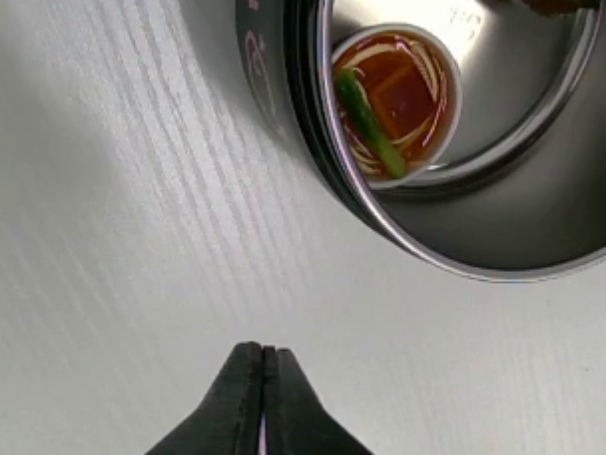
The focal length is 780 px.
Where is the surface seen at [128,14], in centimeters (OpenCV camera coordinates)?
(-4.3, -5.2, 19.4)

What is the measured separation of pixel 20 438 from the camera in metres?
0.222

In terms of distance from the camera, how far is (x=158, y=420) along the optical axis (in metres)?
0.237

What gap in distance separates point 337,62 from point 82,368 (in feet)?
0.367

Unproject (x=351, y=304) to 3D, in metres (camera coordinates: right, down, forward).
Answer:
(0.015, 0.025, 0.248)

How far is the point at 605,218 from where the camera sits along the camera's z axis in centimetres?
20.3

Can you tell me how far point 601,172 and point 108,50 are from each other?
0.135m

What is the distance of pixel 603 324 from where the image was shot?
0.292 metres

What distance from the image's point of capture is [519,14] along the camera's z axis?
23.0 cm

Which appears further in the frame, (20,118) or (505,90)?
(505,90)

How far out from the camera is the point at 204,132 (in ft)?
0.693

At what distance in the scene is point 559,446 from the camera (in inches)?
12.14

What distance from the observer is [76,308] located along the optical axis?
214mm

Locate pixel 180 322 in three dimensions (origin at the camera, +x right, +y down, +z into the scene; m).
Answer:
(-0.036, 0.028, 0.228)

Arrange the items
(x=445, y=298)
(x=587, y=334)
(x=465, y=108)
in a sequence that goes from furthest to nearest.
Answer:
1. (x=587, y=334)
2. (x=445, y=298)
3. (x=465, y=108)

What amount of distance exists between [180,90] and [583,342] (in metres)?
0.181

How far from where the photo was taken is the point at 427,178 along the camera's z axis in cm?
23.3

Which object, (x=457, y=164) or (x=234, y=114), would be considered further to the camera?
(x=457, y=164)

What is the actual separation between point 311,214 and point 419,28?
61 millimetres

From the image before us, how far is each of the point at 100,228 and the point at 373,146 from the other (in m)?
0.076

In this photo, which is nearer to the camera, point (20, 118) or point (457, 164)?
point (20, 118)

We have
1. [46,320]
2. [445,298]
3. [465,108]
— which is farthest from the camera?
[445,298]

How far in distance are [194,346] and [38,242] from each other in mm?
57
